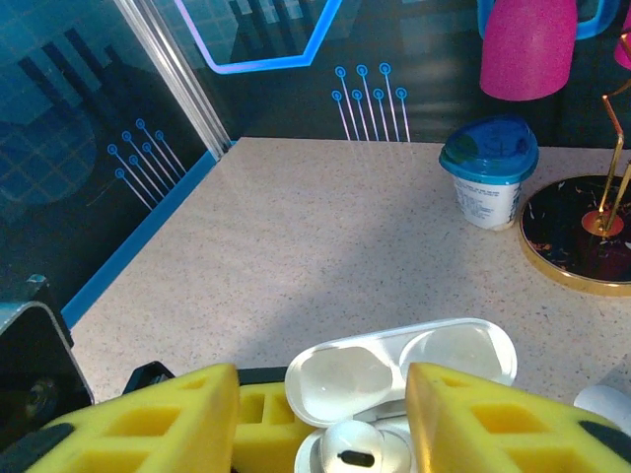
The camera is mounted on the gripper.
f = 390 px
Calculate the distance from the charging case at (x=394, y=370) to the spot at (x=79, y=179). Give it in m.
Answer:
0.692 metres
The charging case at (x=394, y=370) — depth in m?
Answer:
0.100 metres
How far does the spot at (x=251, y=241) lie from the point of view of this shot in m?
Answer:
0.586 metres
